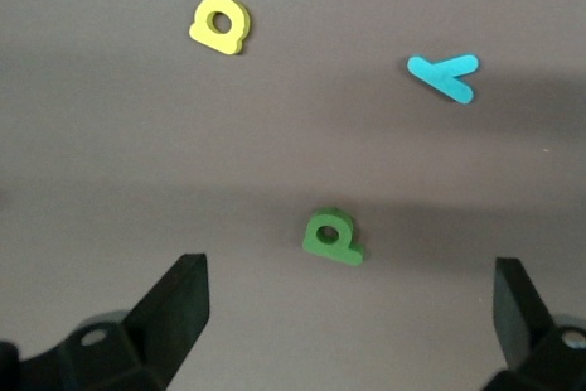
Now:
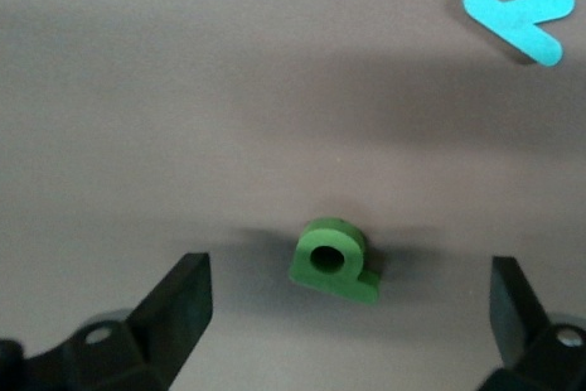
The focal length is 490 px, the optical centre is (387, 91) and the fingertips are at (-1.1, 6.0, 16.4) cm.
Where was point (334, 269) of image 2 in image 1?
[332, 241]
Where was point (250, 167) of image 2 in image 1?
[275, 173]
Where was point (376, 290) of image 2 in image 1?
[361, 255]
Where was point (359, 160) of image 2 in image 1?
[346, 168]
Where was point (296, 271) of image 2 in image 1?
[307, 243]
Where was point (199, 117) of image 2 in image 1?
[240, 142]
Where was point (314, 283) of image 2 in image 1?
[319, 251]
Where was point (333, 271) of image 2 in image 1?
[331, 243]
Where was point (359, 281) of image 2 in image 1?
[350, 249]
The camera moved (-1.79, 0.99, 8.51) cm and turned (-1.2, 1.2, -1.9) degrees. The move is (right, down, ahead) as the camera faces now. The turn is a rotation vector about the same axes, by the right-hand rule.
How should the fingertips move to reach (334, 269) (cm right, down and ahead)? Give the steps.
Match in image 1: (332, 241)
Lens distortion: small
Corrected for the turn = (332, 241) rotated by (1.2, -1.2, 1.9) degrees = (317, 228)
Parallax in y = 228 - 269 = -41 px
Pixels from centre = 228 - 91 = 137 px
Depth = (focal length * move down - pixels from centre * move ahead) / parallax = (490 * 0.99 - 137 * 8.51) / (-41) = (485.1 - 1165.87) / (-41) = -680.77 / (-41) = 16.6 cm
Right of the camera = (x - centre x) * depth / focal length = (334 - 387) * 16.6 / 490 = -1.8 cm
Down from the camera = (y - centre y) * depth / focal length = (269 - 91) * 16.6 / 490 = 6.0 cm
From the fingertips = (right, down, depth) - fingertips = (-1.8, 6.0, 16.6) - (-1.1, 6.0, 16.4) = (-0.7, 0.0, 0.2) cm
Would closing now pinch that exact spot? yes
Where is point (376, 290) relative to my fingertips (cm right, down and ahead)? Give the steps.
Match in image 1: (361, 255)
Lens distortion: small
Corrected for the turn = (361, 255) rotated by (1.2, -1.2, 1.9) degrees = (346, 243)
Parallax in y = 243 - 290 = -47 px
Pixels from centre = 243 - 91 = 152 px
Depth = (focal length * move down - pixels from centre * move ahead) / parallax = (490 * 0.99 - 152 * 8.51) / (-47) = (485.1 - 1293.52) / (-47) = -808.42 / (-47) = 17.2 cm
Right of the camera = (x - centre x) * depth / focal length = (376 - 387) * 17.2 / 490 = -0.4 cm
Down from the camera = (y - centre y) * depth / focal length = (290 - 91) * 17.2 / 490 = 7.0 cm
From the fingertips = (right, down, depth) - fingertips = (-0.4, 7.0, 17.2) - (-1.1, 6.0, 16.4) = (0.7, 1.0, 0.8) cm
Would closing now pinch that exact spot? maybe
